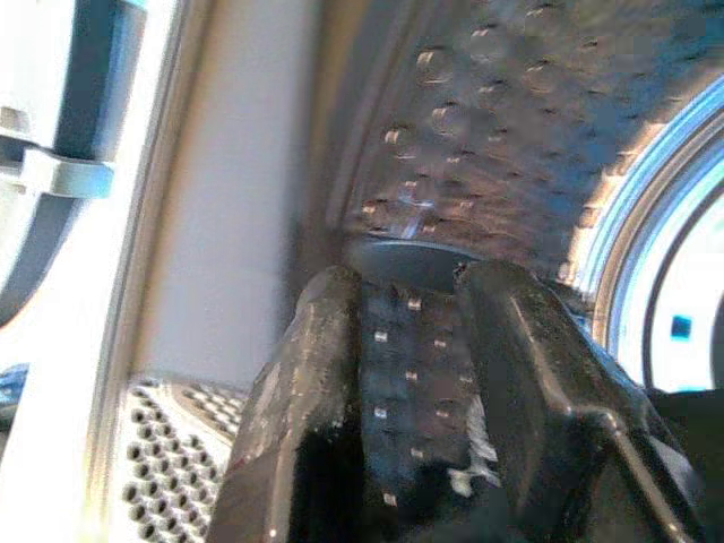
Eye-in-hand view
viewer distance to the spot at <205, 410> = 7 inches
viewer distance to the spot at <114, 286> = 7 inches
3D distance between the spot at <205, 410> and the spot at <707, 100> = 20 inches
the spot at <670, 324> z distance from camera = 20 inches
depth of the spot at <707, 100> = 17 inches
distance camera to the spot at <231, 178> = 8 inches
